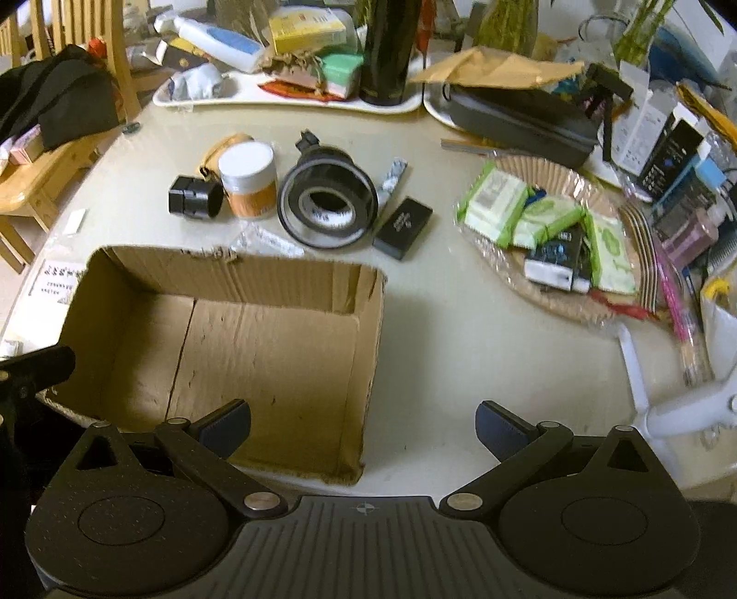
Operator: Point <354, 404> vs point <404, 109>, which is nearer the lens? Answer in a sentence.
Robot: Point <354, 404> is in front.
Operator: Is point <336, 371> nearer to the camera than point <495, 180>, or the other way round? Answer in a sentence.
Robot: Point <336, 371> sits closer.
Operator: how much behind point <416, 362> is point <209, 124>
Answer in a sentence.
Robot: Point <209, 124> is 11.2 cm farther back.
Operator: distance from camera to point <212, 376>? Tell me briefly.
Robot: About 25.4 cm from the camera.
